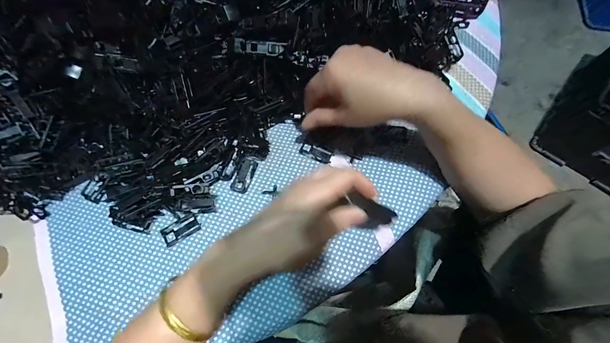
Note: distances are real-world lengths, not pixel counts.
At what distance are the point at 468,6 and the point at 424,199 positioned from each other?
311mm

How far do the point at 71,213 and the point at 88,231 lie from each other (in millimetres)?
33

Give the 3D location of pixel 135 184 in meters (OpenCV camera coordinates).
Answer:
(-0.184, 0.014, 0.285)

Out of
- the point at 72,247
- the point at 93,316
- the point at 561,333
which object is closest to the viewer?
the point at 561,333

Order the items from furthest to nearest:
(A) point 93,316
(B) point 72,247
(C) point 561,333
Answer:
(B) point 72,247, (A) point 93,316, (C) point 561,333

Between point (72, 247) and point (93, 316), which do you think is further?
point (72, 247)

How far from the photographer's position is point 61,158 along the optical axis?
28.4 centimetres

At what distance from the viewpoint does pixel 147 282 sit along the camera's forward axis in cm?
26.2

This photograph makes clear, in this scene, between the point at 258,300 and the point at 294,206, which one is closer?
the point at 294,206

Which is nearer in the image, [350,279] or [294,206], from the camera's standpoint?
[294,206]

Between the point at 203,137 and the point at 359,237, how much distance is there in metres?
0.20

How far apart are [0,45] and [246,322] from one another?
0.37 metres

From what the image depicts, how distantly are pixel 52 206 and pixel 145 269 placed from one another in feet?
0.45

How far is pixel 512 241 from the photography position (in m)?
0.26

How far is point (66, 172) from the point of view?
0.943 ft

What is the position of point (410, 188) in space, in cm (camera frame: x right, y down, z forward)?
(11.8, 1.9, 29.3)

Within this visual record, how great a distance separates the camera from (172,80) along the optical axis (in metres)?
0.29

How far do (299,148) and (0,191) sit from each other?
1.064 feet

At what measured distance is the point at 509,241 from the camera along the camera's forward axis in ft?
0.87

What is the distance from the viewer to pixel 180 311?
0.631 feet

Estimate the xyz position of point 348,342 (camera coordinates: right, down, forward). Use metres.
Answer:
(0.065, 0.255, 0.391)

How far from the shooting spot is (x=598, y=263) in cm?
20.8

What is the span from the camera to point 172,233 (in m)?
0.28
